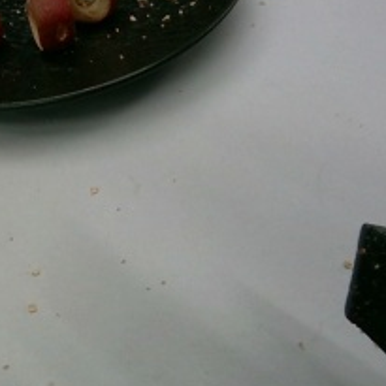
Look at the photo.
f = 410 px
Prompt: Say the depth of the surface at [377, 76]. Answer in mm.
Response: 192 mm from the camera.

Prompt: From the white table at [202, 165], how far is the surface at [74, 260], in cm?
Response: approx 6.2 cm

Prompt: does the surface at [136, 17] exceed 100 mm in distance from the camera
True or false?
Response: True

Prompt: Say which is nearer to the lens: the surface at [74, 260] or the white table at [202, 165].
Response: Pretty sure it's the surface at [74, 260].

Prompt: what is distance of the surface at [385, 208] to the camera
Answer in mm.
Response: 153 mm.

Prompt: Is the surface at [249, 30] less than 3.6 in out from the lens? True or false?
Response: False

